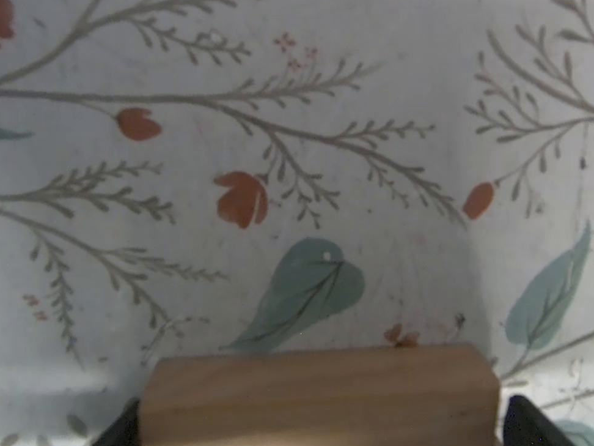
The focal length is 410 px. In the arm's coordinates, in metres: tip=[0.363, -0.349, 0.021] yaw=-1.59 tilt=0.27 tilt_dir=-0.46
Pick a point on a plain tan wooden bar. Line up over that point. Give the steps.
Plain tan wooden bar: at (319, 423)
Going straight down, the gripper lands at: (327, 424)
Error right in the image ≈ -0.002 m
Error up in the image ≈ 0.007 m
Image right, in the arm's axes = (cos(yaw), sin(yaw)) = (cos(-1.59), sin(-1.59)) = (-0.019, -1.000)
Image up, in the arm's axes = (-sin(yaw), cos(yaw)) = (1.000, -0.019)
Move = error right × image right + error up × image up = -0.002 × (-0.019, -1.000) + 0.007 × (1.000, -0.019) = (0.007, 0.002) m
Target = tip + move = (0.363, -0.349) + (0.007, 0.002) = (0.370, -0.347) m
Distance to move = √(0.007² + 0.002²) = 0.007 m
Lined up already (within 0.02 m)? 0.007 < 0.02, so yes
